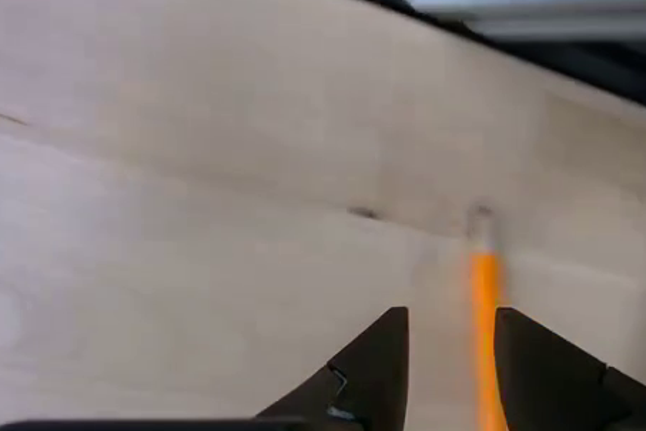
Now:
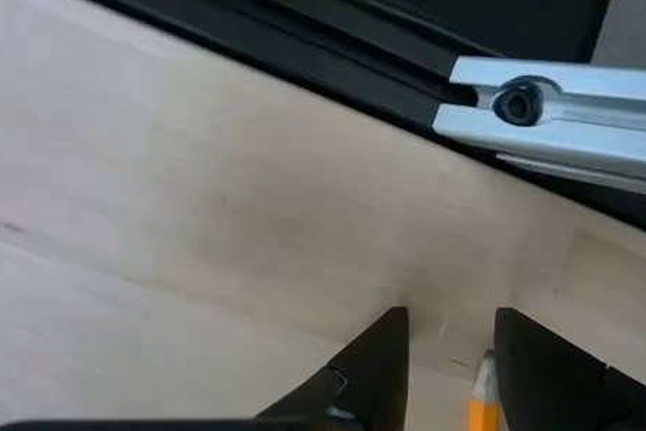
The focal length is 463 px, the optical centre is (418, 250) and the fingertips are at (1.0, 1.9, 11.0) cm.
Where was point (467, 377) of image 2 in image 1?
[459, 237]
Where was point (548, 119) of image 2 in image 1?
out of view
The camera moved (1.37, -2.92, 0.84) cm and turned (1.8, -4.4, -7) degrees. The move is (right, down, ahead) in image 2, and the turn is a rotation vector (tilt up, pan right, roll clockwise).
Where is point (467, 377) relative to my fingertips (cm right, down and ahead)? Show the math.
Same point in image 1: (459, 237)
Lens distortion: small
With the camera's turn undone = (459, 237) rotated by (-1.8, 4.4, 7) degrees = (495, 259)
Disparity in y = 259 - 377 = -118 px
Pixels from centre = 259 - 250 = 9 px
Depth = (focal length · move down - pixels from centre · move ahead) / disparity = (463 · (-2.92) - 9 · 0.84) / (-118) = (-1351.96 - 7.56) / (-118) = -1359.52 / (-118) = 11.5 cm
Right of the camera = (x - centre x) · depth / focal length = (467 - 418) · 11.5 / 463 = 1.2 cm
Down from the camera = (y - centre y) · depth / focal length = (377 - 250) · 11.5 / 463 = 3.2 cm
From the fingertips = (right, down, depth) - fingertips = (1.2, 3.2, 11.5) - (1.0, 1.9, 11.0) = (0.2, 1.3, 0.5) cm
Between the fingers? maybe
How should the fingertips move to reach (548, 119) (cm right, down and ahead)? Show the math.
Same point in image 1: out of view, so can't triangulate
Depth ≈ 10.1 cm
Right of the camera = (x - centre x) · depth / focal length = (548 - 418) · 10.1 / 463 = 2.8 cm
Down from the camera = (y - centre y) · depth / focal length = (119 - 250) · 10.1 / 463 = -2.9 cm
From the fingertips = (right, down, depth) - fingertips = (2.8, -2.9, 10.1) - (1.0, 1.9, 11.0) = (1.8, -4.8, -0.9) cm
Between the fingers? no
